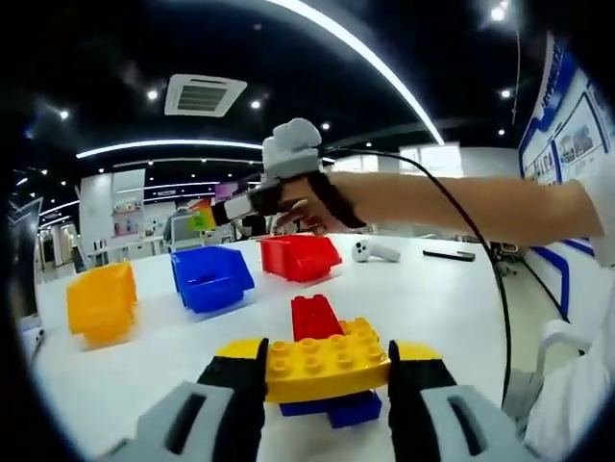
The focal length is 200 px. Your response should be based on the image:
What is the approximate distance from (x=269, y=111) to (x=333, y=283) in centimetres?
354.1

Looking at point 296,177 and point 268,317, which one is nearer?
point 296,177

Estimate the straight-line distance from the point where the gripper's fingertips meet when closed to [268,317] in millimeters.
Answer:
153

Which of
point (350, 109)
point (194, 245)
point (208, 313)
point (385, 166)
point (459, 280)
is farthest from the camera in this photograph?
point (385, 166)

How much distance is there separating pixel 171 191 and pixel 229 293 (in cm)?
622.5

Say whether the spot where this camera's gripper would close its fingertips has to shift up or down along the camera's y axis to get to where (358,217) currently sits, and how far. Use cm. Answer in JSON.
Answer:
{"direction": "up", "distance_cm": 8.8}

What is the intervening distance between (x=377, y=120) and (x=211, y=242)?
3757 millimetres

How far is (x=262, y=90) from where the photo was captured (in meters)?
2.167

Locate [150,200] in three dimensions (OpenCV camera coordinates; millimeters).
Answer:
(-4752, -1341, 4024)

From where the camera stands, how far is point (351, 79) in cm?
207.3

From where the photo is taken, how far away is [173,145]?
2.991 m

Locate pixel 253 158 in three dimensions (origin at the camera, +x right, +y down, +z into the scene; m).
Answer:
(-1.832, -2.431, 4.855)

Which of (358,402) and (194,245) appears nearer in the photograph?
(358,402)

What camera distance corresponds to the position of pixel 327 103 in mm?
2766

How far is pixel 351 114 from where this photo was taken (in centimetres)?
316.4

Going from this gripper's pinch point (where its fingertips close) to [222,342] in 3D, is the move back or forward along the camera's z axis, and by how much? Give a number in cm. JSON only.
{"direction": "forward", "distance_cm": 6.5}

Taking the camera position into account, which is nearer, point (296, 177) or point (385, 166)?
point (296, 177)

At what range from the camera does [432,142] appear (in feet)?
12.661

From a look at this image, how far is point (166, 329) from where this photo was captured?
0.639ft

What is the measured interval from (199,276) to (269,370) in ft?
1.150

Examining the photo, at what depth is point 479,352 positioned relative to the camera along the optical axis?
13.6 cm

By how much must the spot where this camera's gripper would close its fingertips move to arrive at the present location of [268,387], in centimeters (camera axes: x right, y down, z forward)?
(-2.3, 1.6, -4.6)

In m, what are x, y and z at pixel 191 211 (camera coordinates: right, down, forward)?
(-1.729, -0.502, 2.277)

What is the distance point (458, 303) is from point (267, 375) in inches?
11.18

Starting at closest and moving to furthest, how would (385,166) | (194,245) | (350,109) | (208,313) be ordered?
(208,313), (194,245), (350,109), (385,166)

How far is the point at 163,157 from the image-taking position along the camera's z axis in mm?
3317

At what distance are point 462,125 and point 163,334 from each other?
4.652 metres
